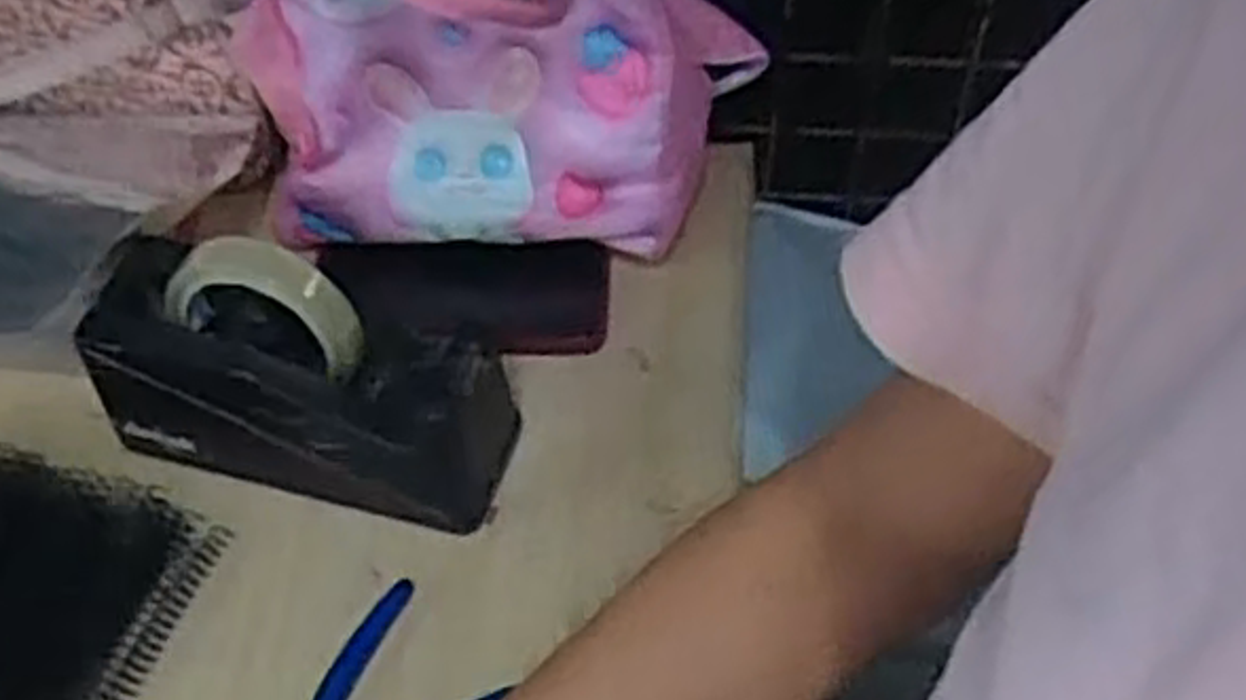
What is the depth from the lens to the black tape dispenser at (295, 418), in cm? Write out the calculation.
Opposite edges: (78, 323), (505, 472)
True span across the view ≈ 22.3 cm
Apparent span = √((505 - 78)² + (472 - 323)²) = 452 px
Focal length ≈ 1380 px
Depth = focal length × true span / apparent span = 1380 × 22.3 / 452 = 68.1 cm
